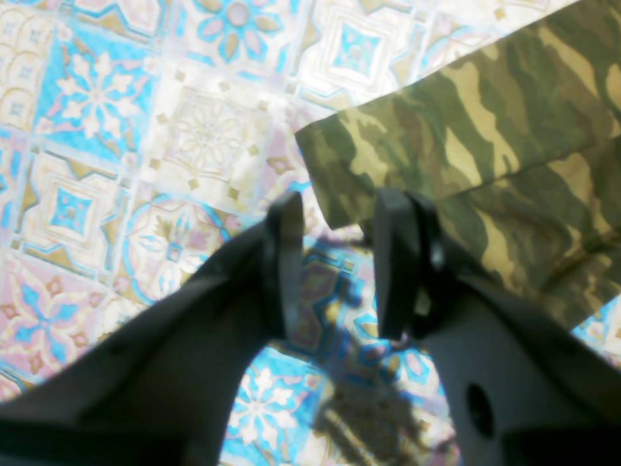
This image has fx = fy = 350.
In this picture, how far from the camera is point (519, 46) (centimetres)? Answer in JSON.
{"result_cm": 21.6}
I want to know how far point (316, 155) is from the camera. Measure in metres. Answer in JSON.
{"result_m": 0.242}
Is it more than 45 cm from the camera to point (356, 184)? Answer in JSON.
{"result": false}
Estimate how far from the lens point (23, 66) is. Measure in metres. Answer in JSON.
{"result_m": 0.292}
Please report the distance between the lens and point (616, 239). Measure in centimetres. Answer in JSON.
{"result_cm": 21.1}
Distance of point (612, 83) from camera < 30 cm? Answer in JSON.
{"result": true}
